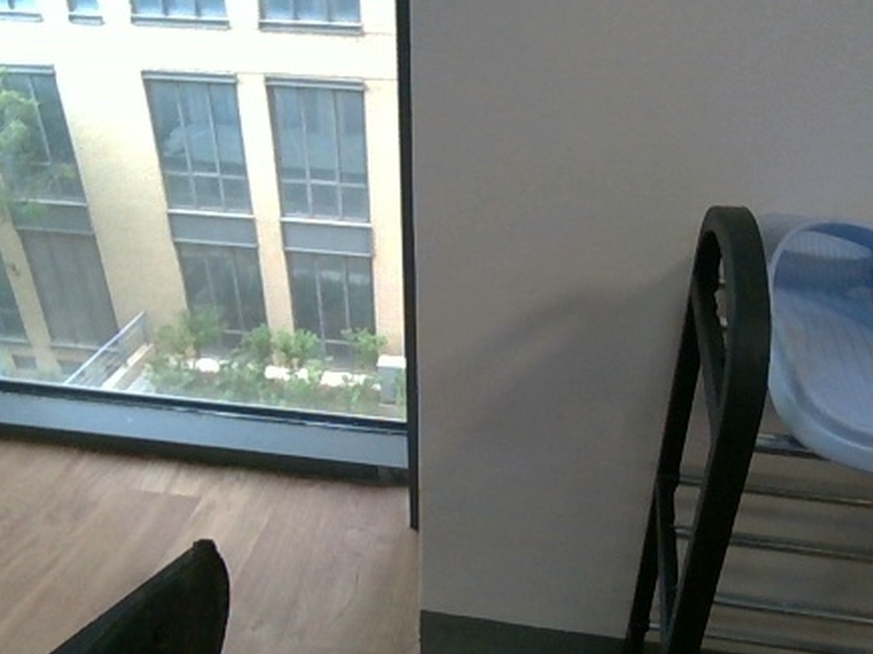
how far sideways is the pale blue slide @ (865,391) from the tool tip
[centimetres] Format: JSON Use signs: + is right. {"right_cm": 17.0}
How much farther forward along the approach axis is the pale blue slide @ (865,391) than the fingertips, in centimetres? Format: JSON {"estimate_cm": 24.0}
